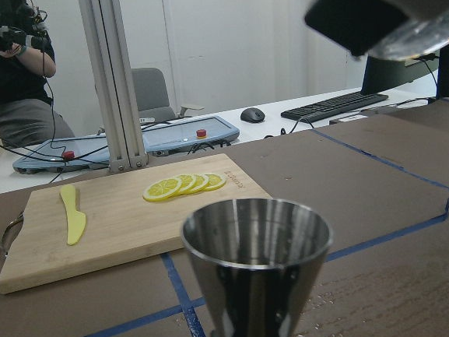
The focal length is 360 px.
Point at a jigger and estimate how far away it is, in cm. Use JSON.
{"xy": [257, 251], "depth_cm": 14.1}
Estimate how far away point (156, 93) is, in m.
2.18
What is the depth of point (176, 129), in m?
1.17
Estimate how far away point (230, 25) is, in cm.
262.7
